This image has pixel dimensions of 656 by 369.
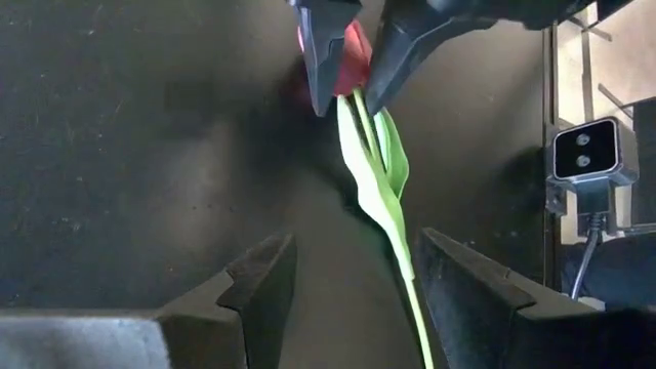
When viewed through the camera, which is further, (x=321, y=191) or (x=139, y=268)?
(x=321, y=191)

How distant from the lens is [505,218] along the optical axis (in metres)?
0.24

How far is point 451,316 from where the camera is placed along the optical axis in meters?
0.08

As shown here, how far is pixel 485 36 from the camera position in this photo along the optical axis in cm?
28.5

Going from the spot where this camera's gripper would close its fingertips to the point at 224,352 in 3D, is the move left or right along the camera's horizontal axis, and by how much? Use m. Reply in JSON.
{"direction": "left", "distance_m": 0.025}

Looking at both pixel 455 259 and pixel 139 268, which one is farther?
pixel 139 268

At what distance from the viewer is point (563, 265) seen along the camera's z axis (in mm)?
257

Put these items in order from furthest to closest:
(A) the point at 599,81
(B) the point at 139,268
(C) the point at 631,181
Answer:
1. (A) the point at 599,81
2. (C) the point at 631,181
3. (B) the point at 139,268

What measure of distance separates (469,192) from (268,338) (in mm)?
203

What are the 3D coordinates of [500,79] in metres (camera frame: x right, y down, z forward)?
(0.145, -0.092, 0.280)

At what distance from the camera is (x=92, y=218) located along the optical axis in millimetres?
145

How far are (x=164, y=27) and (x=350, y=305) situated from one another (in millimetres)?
181

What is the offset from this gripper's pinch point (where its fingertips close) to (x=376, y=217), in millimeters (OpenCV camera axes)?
(16, -2, 77)

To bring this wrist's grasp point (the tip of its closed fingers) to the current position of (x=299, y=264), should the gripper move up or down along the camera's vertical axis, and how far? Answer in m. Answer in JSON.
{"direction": "down", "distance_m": 0.022}

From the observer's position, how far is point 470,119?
0.835ft

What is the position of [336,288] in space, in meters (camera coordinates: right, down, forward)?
(0.003, 0.055, 0.182)

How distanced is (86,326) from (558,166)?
1.029 feet

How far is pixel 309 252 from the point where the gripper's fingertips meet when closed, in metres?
0.08

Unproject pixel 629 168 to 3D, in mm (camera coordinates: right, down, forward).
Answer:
(215, -14, 236)

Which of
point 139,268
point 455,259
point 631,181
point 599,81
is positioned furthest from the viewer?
point 599,81

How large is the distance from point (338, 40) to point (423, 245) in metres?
0.09

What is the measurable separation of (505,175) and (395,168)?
0.12m

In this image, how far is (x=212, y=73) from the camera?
18.1 centimetres

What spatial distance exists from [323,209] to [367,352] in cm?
8.2

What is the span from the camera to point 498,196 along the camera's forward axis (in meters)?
0.25

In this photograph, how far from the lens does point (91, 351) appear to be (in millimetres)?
35

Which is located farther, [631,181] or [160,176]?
[631,181]
